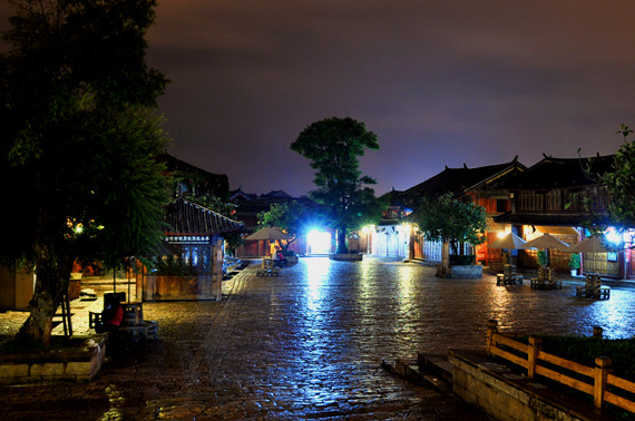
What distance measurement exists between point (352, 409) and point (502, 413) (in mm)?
2125

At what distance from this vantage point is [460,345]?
489 inches

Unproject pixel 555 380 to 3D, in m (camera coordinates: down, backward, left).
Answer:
(2.14, -6.95, -3.00)

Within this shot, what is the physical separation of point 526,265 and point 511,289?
33.7ft

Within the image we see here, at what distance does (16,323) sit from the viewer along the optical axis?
49.9ft

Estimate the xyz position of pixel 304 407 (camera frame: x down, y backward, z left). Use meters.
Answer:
(2.88, -8.36, 0.18)

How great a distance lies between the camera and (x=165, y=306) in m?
18.5

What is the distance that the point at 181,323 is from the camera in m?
15.5

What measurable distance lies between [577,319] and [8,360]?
14018mm

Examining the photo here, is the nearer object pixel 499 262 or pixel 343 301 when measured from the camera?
pixel 343 301

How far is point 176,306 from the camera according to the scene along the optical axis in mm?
18536

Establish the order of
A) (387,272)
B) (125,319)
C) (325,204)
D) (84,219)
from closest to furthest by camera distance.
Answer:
1. (84,219)
2. (125,319)
3. (387,272)
4. (325,204)

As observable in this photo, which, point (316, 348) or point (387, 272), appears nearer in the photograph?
point (316, 348)

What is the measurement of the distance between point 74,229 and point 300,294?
1168 centimetres

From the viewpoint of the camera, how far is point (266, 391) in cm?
922

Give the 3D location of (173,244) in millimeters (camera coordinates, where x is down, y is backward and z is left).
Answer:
(1145, -19451, 4798)

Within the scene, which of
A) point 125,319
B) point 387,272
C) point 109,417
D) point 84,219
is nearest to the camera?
point 109,417

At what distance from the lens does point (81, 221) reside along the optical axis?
1098cm

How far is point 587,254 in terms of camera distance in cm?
2840

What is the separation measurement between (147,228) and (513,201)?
95.7 ft

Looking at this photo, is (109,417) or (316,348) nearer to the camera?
(109,417)

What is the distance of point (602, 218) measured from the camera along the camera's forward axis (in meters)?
11.0

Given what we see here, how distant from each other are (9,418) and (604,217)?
10.5 meters
